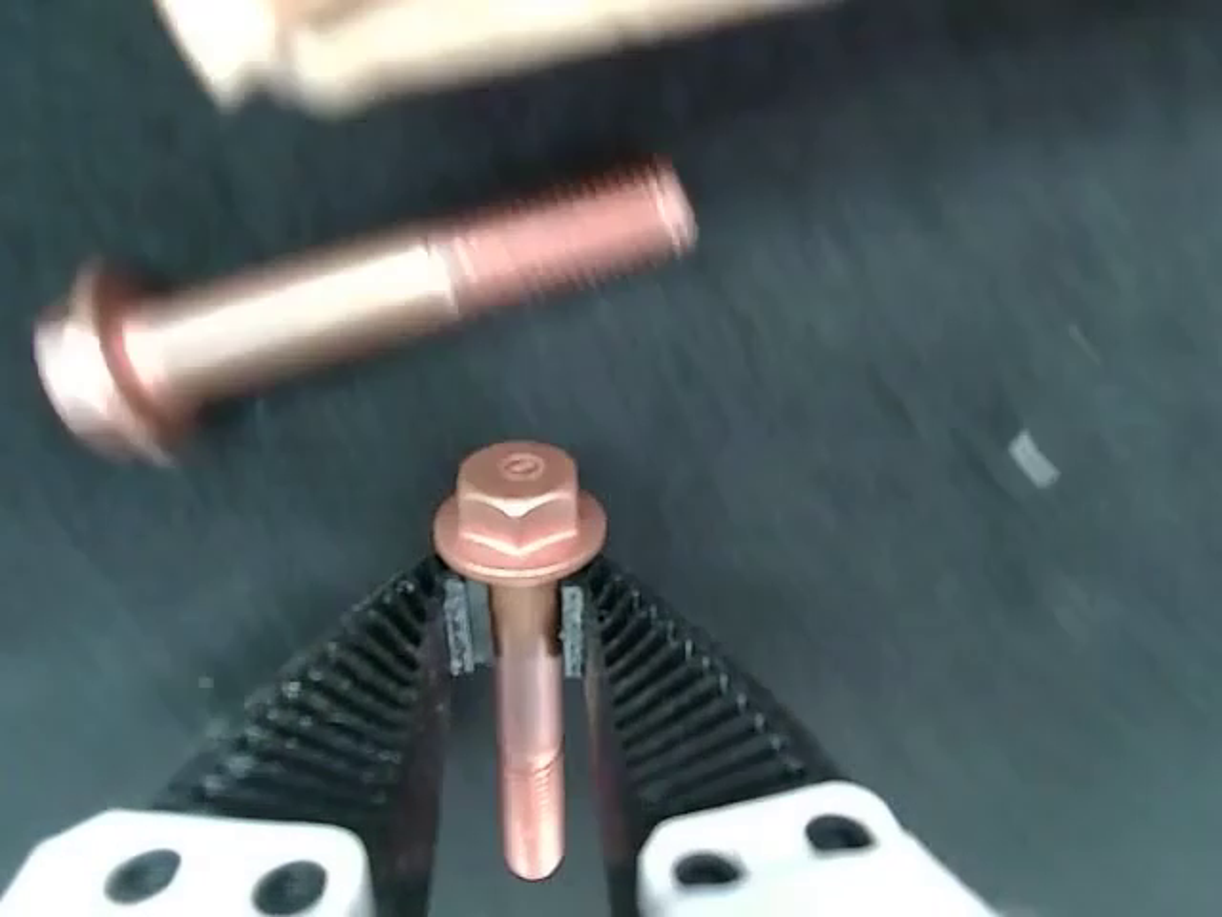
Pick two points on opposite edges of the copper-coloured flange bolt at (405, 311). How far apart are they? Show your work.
True size: about 6.2 cm
Edges: (42, 378), (602, 276)
Size in the image = sqrt((602 - 42)^2 + (378 - 276)^2) = 569 px
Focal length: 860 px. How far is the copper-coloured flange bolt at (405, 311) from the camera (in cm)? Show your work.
Distance = focal length * true size / size in the image = 860 * 6.2 / 569 = 9.4 cm
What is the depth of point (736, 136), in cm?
9.5
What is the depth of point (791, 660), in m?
0.144
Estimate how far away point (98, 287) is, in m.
0.096
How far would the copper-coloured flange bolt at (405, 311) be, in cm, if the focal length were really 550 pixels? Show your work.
Distance = focal length * true size / size in the image = 550 * 6.2 / 569 = 6.0 cm
